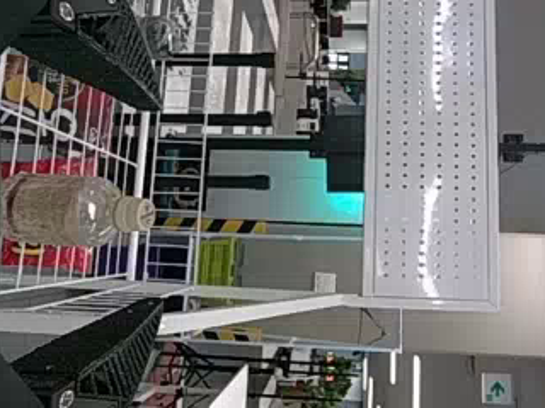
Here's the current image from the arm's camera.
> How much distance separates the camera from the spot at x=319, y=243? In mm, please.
2138 millimeters or so.
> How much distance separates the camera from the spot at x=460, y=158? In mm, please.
511 millimeters or so.
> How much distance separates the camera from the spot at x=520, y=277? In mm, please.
1930 millimeters or so.
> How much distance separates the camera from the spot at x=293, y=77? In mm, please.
6899 millimeters or so.
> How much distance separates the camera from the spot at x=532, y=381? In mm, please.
2460 millimeters or so.
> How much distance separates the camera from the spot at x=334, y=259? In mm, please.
2109 millimeters or so.
